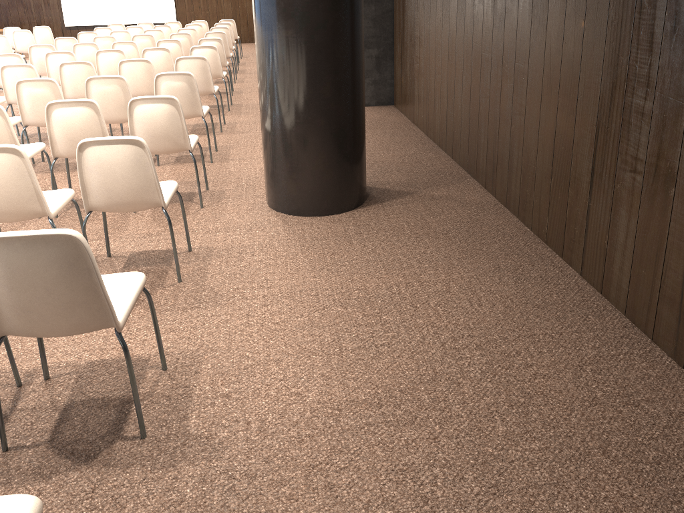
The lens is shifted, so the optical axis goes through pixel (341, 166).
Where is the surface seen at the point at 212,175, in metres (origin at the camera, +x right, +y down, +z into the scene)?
(-1.17, 0.08, 5.28)

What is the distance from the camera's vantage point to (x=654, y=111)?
2.60 m

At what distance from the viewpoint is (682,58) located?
2406 millimetres

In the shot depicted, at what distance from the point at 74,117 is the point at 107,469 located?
2.72m

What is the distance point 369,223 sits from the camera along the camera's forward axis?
4.14 meters

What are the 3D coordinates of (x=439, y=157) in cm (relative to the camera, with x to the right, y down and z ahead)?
(94, -8, 563)

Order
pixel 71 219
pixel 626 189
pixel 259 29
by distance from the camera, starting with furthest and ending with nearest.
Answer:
pixel 71 219, pixel 259 29, pixel 626 189

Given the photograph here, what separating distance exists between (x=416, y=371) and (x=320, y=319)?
614mm

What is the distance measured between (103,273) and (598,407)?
9.00 feet

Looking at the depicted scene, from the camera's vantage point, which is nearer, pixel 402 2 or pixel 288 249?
pixel 288 249

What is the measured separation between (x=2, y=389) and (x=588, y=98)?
10.3ft

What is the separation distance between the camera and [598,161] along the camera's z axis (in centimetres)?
307

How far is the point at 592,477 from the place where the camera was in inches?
78.4

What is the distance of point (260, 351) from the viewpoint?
273 cm

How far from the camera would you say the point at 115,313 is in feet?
6.85

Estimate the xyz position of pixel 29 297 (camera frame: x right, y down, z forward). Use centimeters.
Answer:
(-104, 44, 195)

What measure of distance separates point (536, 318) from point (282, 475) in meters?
1.51

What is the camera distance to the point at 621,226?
2.91 m

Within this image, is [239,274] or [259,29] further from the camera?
[259,29]

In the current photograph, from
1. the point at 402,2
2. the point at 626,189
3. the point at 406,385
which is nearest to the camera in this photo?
the point at 406,385

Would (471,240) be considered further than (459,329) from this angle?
Yes

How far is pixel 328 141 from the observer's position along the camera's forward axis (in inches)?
163

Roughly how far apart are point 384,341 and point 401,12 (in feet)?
17.1
